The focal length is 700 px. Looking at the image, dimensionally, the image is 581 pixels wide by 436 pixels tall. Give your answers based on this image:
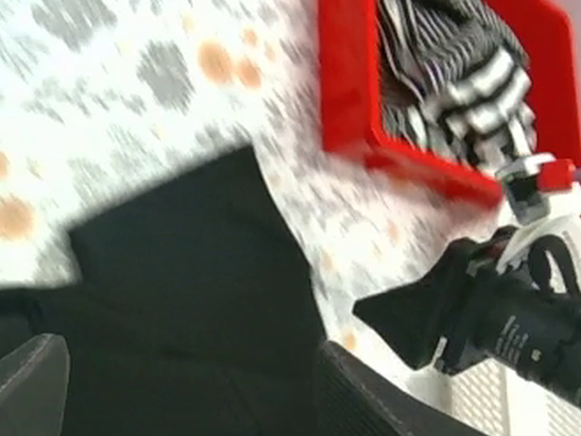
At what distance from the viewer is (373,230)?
0.738 meters

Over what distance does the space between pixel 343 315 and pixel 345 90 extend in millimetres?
214

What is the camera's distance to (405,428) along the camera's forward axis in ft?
0.310

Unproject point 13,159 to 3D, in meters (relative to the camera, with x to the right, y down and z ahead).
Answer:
(-0.192, -0.041, 0.463)

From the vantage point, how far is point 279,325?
60.5 cm

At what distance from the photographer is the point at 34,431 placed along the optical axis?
11.8 centimetres

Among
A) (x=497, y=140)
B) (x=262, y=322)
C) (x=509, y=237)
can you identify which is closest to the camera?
(x=509, y=237)

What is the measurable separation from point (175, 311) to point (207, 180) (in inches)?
4.65

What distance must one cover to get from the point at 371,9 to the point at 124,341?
1.289 feet

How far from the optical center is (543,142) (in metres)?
0.982

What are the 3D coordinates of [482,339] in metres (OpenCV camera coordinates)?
(0.128, 0.083, 0.482)

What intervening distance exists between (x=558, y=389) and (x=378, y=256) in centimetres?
29.9

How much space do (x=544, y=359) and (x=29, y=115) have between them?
0.382 meters

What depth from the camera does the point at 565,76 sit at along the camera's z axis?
98.2cm

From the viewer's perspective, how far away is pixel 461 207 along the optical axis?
2.840 ft

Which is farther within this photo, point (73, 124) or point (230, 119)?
point (230, 119)

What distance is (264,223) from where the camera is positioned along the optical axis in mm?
616

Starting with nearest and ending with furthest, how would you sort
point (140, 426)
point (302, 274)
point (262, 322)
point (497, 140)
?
1. point (140, 426)
2. point (262, 322)
3. point (302, 274)
4. point (497, 140)

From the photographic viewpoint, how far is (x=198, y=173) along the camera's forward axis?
57.6cm

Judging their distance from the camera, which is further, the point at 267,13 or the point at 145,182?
the point at 267,13

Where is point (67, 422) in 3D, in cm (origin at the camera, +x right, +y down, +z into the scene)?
(-14.3, 13.2, 42.5)

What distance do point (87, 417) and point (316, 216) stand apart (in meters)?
0.319

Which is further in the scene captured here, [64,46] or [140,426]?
[64,46]
